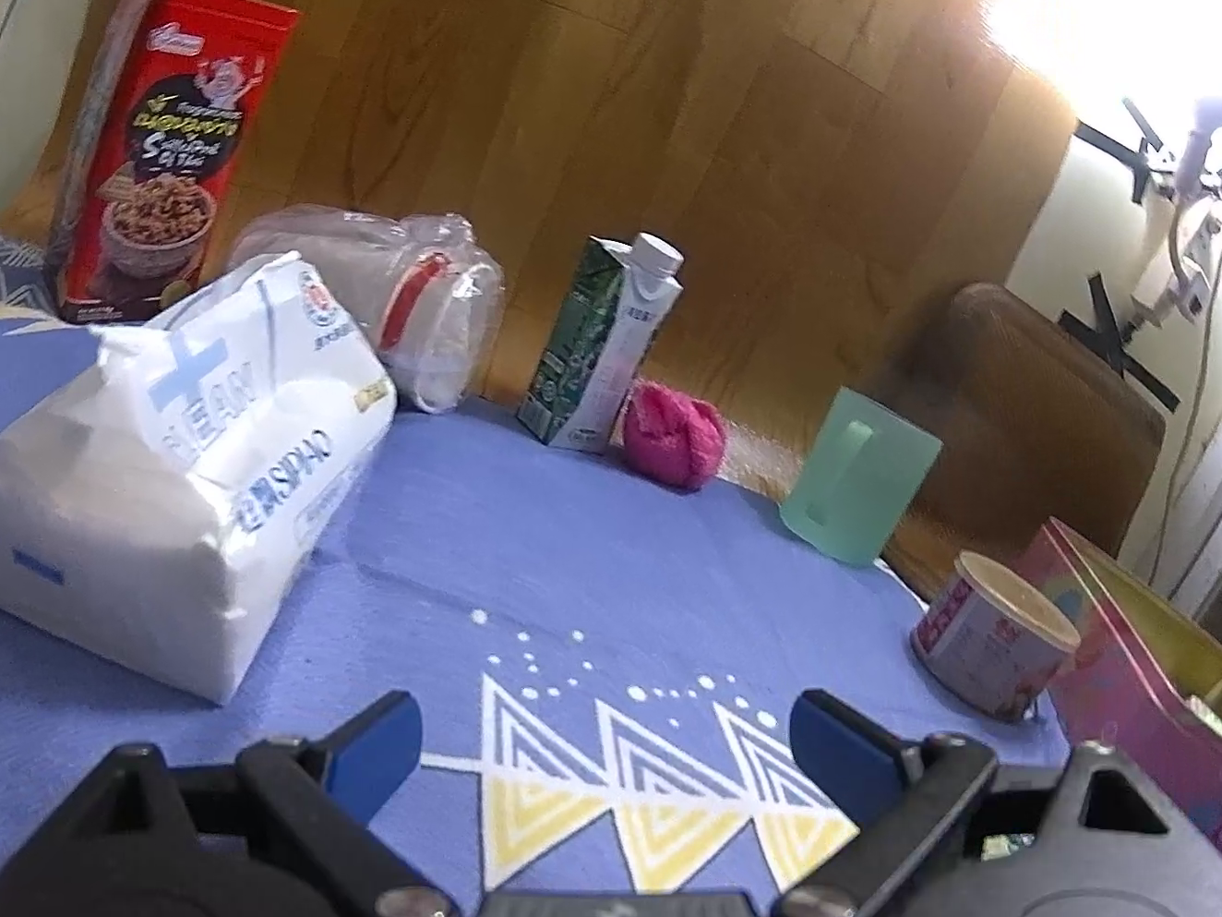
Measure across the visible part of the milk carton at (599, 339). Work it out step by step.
Actual size ≈ 5.7 cm
Edge pixels: (555, 321), (645, 358)
Apparent size = √((645 − 555)² + (358 − 321)²) = 97 px
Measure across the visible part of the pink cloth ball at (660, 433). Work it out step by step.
Actual size ≈ 6.7 cm
Edge pixels: (621, 419), (724, 458)
Apparent size = √((724 − 621)² + (458 − 419)²) = 110 px
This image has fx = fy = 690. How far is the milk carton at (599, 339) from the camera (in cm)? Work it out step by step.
Depth = focal length × actual size / apparent size = 690 × 5.7 / 97 = 40.5 cm
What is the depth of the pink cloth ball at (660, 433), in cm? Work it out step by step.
Depth = focal length × actual size / apparent size = 690 × 6.7 / 110 = 42.0 cm
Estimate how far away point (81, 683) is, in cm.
12.4
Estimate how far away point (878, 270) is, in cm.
47.6
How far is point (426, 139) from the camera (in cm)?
39.7
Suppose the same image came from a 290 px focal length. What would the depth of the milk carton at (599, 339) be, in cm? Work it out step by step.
Depth = focal length × actual size / apparent size = 290 × 5.7 / 97 = 17.0 cm
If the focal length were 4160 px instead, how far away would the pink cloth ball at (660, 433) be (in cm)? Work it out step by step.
Depth = focal length × actual size / apparent size = 4160 × 6.7 / 110 = 253.4 cm
